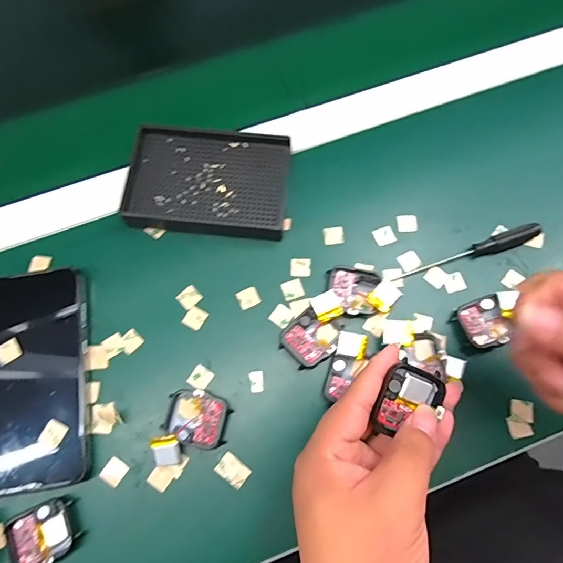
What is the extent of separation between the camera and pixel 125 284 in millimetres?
349

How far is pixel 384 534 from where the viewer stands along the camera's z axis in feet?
0.65

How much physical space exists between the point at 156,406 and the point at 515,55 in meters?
0.48

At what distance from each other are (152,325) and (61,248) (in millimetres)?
108

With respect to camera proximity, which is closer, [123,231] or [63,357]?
[63,357]

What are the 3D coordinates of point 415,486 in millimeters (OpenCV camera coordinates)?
(68, 104, 211)

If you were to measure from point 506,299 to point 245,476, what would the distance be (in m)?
0.24

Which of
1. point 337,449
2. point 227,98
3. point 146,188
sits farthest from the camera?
point 227,98

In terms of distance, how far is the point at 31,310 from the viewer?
0.33 metres

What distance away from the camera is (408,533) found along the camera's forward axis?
0.653 feet

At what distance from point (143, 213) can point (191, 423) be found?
17.4cm

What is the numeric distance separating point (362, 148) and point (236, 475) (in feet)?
0.99

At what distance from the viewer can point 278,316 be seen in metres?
0.34

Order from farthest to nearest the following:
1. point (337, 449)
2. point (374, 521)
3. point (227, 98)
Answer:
point (227, 98), point (337, 449), point (374, 521)

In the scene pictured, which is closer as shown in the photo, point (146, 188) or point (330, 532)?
point (330, 532)

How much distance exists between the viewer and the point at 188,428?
307 millimetres

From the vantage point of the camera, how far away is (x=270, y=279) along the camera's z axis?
34.8cm

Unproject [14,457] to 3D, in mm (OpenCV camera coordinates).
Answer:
(-190, 125, 295)

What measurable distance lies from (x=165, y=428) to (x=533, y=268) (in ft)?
1.07

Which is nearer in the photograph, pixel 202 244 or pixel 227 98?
pixel 202 244

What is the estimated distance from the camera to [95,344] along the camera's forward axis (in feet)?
1.08

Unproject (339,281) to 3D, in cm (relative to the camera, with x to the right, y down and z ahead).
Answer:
(4.7, 0.0, 33.9)

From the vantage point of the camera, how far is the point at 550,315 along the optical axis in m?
0.22
